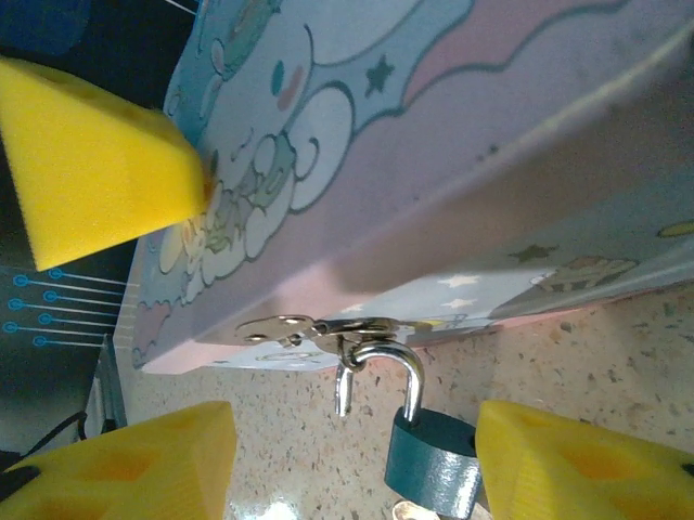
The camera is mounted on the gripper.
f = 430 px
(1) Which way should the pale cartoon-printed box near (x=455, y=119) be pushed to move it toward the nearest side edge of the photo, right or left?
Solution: Right
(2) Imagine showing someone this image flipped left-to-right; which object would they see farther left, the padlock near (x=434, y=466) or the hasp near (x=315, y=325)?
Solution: The padlock
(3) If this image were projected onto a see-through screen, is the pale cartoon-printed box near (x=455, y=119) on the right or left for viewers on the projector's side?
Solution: Right
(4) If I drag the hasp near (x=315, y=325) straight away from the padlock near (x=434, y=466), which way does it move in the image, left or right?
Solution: Left
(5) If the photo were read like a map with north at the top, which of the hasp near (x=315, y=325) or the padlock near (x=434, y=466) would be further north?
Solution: The hasp
